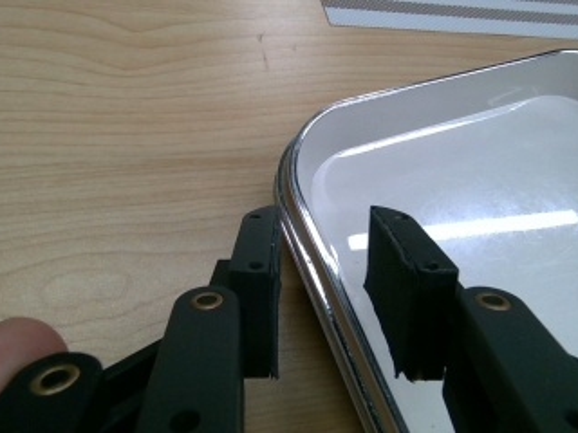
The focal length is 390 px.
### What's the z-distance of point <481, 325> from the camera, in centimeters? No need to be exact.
Approximately 6 cm

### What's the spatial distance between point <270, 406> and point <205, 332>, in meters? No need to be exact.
Approximately 0.06 m

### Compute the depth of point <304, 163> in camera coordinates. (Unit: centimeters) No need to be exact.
Approximately 13 cm

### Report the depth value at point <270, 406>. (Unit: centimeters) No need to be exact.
Approximately 11 cm

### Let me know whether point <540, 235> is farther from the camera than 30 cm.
No

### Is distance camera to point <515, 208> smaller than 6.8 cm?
No

